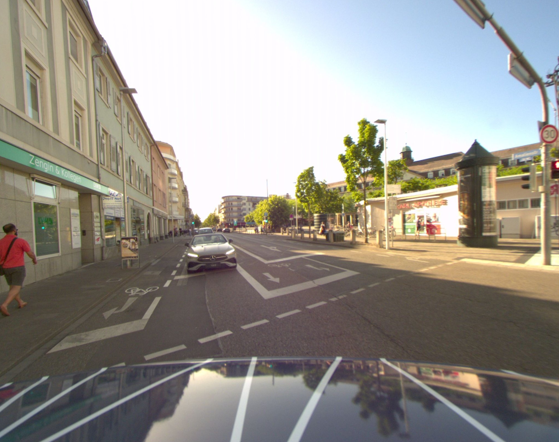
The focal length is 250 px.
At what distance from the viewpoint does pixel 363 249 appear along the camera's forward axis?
608 inches

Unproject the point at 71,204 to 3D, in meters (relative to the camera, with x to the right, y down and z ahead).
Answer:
(-8.26, -0.65, 9.10)

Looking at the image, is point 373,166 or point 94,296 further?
point 373,166

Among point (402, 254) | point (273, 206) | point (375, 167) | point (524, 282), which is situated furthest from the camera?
point (273, 206)

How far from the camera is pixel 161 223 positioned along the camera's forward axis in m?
32.1

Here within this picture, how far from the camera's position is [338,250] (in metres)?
15.0

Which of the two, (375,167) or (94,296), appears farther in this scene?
(375,167)

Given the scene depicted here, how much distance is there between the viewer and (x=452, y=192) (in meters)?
21.6

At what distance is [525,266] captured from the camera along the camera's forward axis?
8676 millimetres

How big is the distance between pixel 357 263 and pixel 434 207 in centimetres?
1721

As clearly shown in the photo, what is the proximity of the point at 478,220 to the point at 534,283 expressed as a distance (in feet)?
26.5

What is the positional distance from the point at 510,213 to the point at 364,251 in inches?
433

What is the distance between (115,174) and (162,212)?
18342 mm

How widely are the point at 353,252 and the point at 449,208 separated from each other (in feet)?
42.6

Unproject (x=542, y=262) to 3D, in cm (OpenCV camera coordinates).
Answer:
(808, 132, 863)

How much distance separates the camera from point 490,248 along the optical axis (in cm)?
1293

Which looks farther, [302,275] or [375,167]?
[375,167]

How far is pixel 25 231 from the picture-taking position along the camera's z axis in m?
6.43

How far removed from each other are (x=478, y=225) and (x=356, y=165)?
23.5 feet

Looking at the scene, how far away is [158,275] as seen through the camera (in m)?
9.08

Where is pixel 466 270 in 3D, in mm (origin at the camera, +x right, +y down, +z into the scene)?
(5633, 1555, 8251)

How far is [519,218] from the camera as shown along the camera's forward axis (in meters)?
17.6

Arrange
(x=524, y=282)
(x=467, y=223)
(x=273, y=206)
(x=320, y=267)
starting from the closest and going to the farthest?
(x=524, y=282) < (x=320, y=267) < (x=467, y=223) < (x=273, y=206)
